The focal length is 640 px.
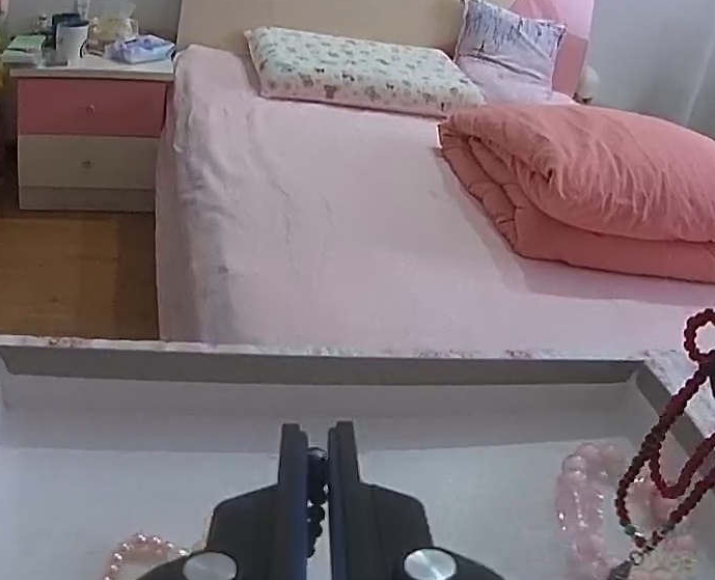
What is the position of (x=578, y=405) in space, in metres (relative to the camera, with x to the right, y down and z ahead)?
(0.118, 0.061, 0.321)

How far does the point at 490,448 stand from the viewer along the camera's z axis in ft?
0.964

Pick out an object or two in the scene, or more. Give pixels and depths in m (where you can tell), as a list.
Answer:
- red bead necklace (683,484)
- pearl bracelet (138,561)
- pink bed (372,193): 1.270 m
- dark bead string (317,473)
- shallow white tray (320,364): 0.275 m
- nightstand (91,131): 1.662 m

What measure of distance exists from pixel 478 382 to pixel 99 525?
0.184 metres

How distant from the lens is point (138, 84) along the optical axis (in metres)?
1.630

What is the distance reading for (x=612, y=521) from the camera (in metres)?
0.265

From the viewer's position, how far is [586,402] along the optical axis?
0.323 meters

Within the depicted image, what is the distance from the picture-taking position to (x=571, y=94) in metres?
2.272

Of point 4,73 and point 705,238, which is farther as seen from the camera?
point 4,73

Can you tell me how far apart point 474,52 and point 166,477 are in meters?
2.056

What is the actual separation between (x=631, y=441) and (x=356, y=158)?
1.157m

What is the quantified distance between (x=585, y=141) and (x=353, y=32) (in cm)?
109.0

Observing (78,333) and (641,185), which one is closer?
(641,185)

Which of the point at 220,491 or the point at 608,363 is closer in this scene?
the point at 220,491

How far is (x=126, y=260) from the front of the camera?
1.641m

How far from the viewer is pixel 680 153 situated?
123.0cm

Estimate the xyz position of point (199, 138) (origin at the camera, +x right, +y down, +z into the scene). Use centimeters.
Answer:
(-34.3, -33.3, 134.3)

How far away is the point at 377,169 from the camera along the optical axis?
4.507 ft
